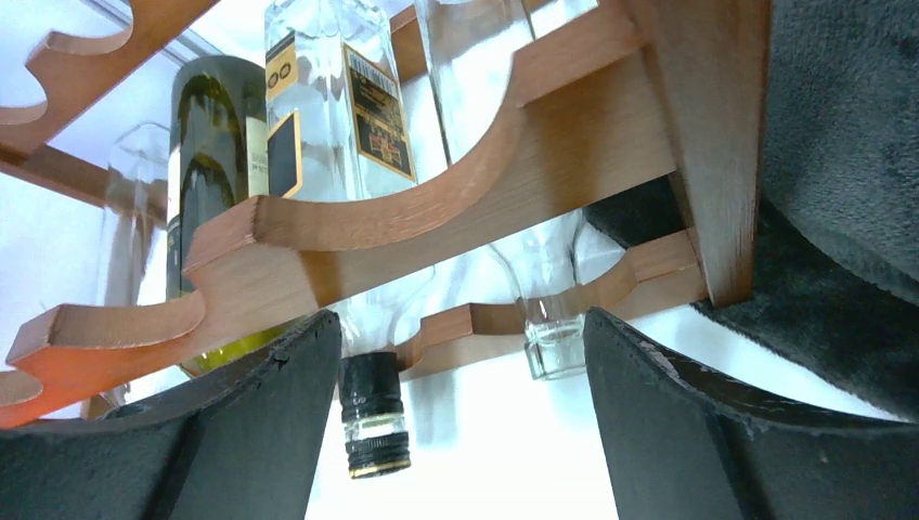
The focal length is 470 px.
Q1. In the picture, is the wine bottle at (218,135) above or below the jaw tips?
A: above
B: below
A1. A

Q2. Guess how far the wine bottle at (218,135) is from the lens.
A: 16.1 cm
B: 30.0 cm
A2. B

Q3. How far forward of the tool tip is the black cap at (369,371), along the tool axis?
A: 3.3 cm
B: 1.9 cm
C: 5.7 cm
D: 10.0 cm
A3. B

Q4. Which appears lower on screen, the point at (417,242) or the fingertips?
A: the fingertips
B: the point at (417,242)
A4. A

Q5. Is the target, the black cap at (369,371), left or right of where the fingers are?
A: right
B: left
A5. B

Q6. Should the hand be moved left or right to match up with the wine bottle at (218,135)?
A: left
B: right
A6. A

